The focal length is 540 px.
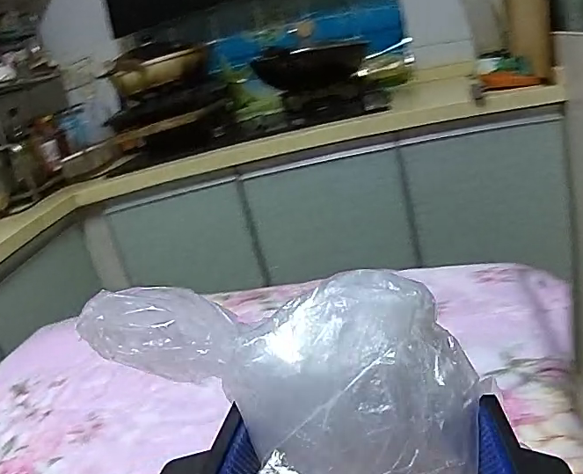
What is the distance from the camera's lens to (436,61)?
5.147 feet

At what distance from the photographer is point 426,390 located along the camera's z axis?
0.319 ft

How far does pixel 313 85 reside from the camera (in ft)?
4.474

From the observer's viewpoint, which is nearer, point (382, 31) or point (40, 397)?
point (40, 397)

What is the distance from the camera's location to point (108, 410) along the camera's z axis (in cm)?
48.9

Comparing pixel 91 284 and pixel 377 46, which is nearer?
pixel 91 284

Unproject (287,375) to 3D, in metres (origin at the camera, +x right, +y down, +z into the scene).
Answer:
(-0.001, 0.025, 0.096)

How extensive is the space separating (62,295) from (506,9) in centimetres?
140.7

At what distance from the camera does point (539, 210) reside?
3.741ft

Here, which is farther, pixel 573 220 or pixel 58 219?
pixel 58 219

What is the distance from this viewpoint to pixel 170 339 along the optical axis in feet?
0.360

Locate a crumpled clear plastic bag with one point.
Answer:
(361, 416)

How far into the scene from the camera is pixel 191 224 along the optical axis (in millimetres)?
1272

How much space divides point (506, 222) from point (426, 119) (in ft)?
0.992

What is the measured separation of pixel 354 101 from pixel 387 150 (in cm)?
26.2

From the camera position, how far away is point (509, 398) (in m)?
0.357

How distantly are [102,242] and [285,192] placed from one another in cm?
49.6

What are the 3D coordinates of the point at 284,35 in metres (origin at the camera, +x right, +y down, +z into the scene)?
(-0.035, -0.629, 1.616)
